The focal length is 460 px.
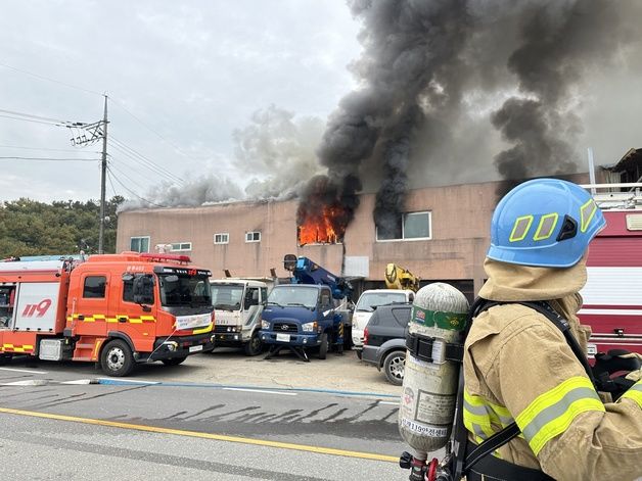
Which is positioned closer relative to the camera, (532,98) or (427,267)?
(427,267)

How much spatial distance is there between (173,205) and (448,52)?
1716 centimetres

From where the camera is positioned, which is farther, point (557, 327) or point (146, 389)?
point (146, 389)

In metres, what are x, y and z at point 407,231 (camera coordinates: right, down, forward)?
(3.61, -0.38, 19.11)

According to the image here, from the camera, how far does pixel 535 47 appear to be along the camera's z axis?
72.3 ft

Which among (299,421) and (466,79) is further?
(466,79)

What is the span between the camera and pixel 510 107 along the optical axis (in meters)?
22.3

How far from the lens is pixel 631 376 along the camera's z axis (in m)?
1.34

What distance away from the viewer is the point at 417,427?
167 cm

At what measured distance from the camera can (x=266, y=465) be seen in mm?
4117

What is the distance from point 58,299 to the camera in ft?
33.7

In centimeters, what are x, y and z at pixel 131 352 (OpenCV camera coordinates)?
(-387, 230, 934)

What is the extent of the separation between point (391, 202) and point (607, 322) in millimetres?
14888

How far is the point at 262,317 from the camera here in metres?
12.4

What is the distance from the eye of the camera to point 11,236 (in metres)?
46.7

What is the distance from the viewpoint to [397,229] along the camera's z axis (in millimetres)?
19328

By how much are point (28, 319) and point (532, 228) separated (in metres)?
11.8

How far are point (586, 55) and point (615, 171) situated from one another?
9.56 m

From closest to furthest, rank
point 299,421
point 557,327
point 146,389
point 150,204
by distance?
1. point 557,327
2. point 299,421
3. point 146,389
4. point 150,204

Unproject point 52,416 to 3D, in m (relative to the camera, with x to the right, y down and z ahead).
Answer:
(-3.42, 2.24, 5.83)

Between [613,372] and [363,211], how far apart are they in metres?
18.7

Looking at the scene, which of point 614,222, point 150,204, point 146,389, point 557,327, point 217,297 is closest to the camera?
point 557,327

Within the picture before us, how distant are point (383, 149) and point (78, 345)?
17552 mm
